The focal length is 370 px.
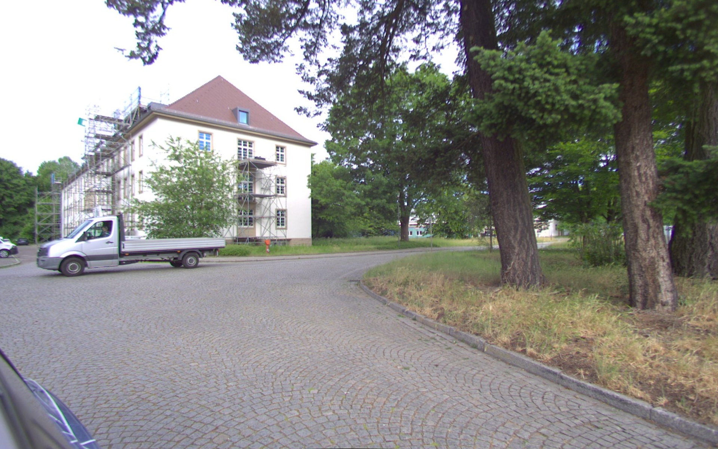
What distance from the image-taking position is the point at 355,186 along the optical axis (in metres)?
38.3

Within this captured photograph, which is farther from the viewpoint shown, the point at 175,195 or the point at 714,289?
the point at 175,195

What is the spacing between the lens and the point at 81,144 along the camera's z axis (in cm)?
4403

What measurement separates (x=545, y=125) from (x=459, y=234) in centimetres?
6028

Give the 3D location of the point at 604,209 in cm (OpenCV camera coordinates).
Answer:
(1326, -72, 1970)

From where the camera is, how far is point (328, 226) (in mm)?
56555

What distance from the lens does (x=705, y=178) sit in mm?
4834

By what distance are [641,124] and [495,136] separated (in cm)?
222

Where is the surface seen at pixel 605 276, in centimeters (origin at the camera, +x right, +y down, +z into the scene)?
(468, 96, 692)

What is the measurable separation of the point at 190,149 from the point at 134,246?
70.9 ft

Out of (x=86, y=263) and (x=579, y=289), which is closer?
(x=579, y=289)

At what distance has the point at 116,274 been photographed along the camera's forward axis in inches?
602

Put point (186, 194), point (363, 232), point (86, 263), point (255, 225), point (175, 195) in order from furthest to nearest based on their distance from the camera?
point (363, 232) → point (255, 225) → point (186, 194) → point (175, 195) → point (86, 263)

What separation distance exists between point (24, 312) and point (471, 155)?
9.80 m

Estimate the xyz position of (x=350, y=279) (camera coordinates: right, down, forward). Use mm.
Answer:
(-112, 2061, 14073)

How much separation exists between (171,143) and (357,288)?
73.6 feet

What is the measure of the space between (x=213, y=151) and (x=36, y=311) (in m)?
30.7

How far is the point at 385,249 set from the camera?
111 ft

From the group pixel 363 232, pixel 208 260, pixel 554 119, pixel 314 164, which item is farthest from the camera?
pixel 363 232

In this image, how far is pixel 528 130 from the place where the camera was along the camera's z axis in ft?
17.3

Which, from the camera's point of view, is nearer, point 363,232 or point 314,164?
point 314,164

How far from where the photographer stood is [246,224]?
38440 millimetres

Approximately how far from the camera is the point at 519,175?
263 inches
